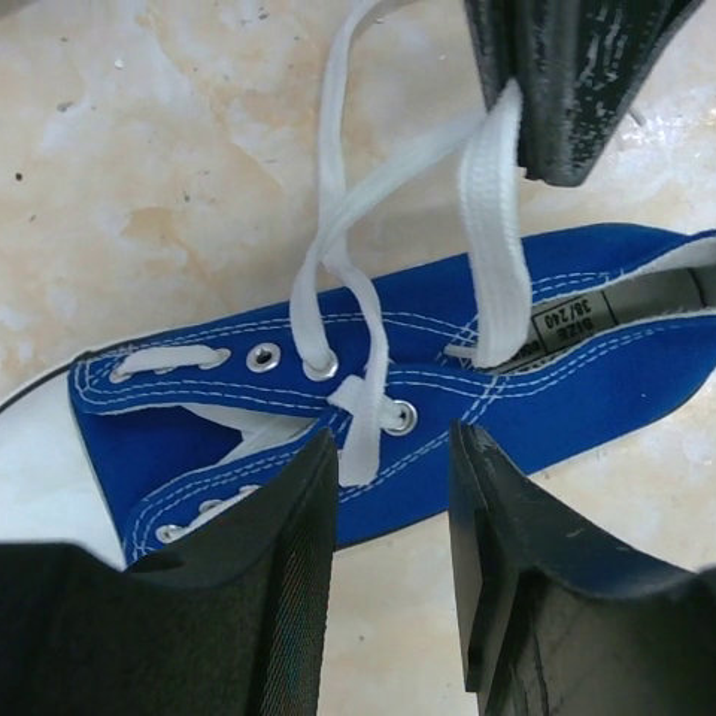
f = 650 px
Do we move right or left to line up with the shoe near (592, 360)?
right
Along the approach vector, what's the offset from the TCP to the shoe near (592, 360)? Use inches.
1.2
